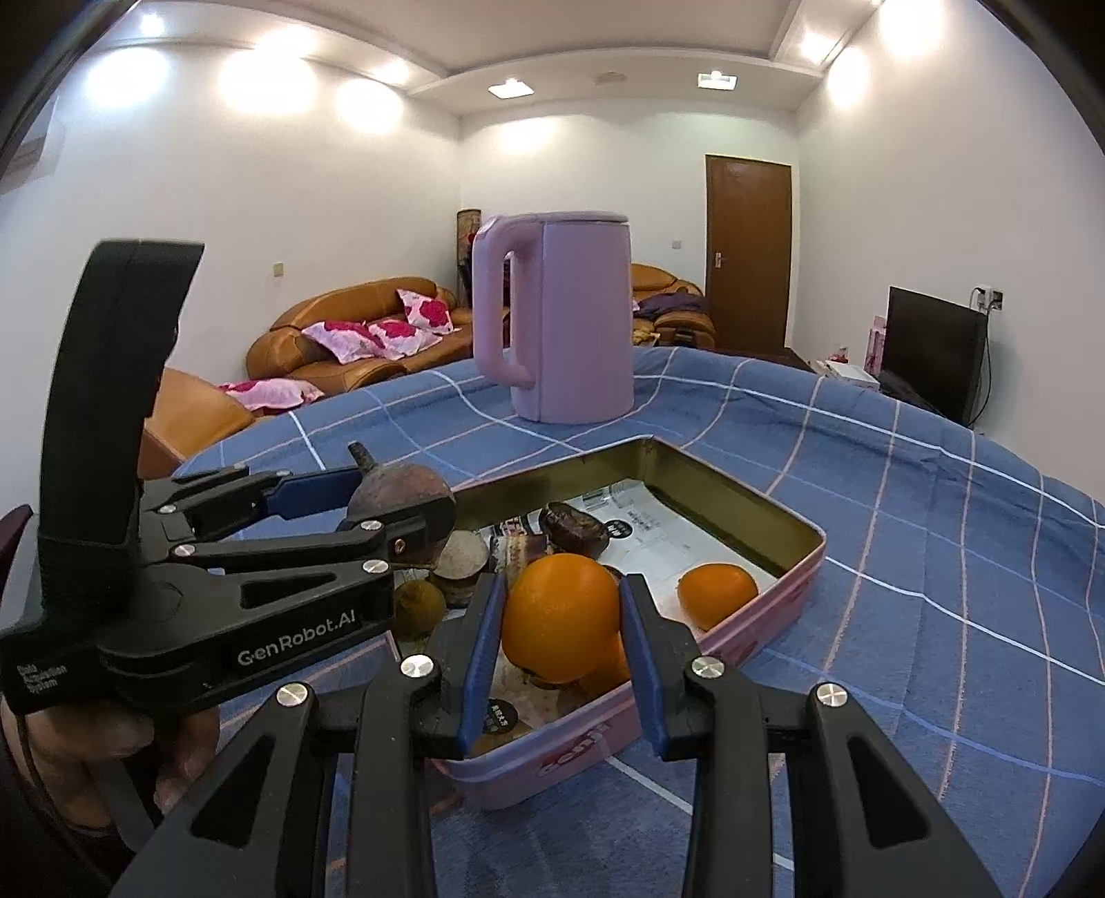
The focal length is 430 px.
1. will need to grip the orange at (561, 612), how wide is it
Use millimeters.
31 millimeters
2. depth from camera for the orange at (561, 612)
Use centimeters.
10.8 centimeters
